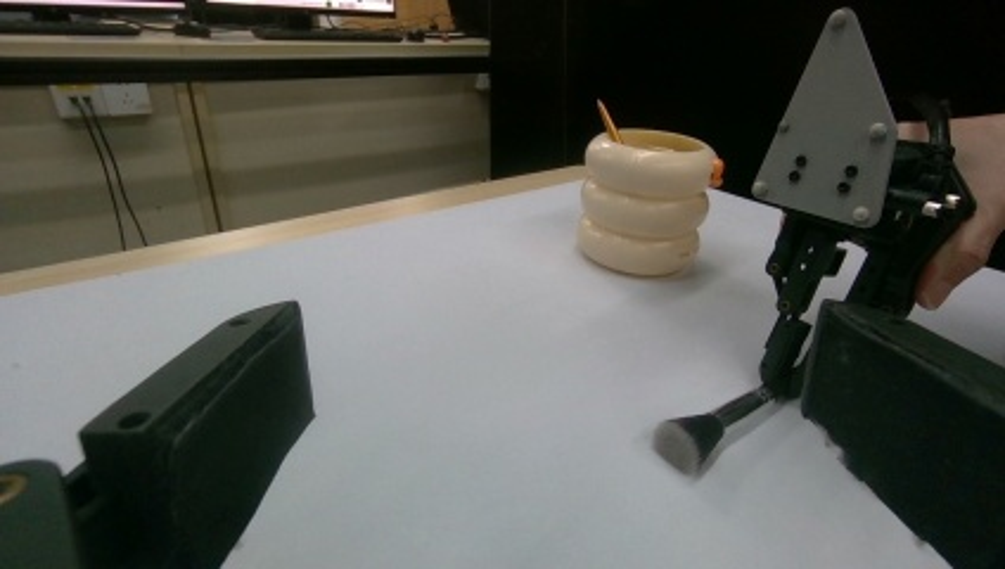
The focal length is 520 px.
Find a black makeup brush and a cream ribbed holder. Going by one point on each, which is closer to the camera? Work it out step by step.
Black makeup brush: at (688, 435), depth ≈ 23.3 cm
Cream ribbed holder: at (648, 171), depth ≈ 36.8 cm
Depths: 23.3 < 36.8
Closer to the camera: black makeup brush
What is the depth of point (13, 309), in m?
0.321
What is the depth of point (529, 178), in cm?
69.3
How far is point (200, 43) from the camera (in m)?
1.210
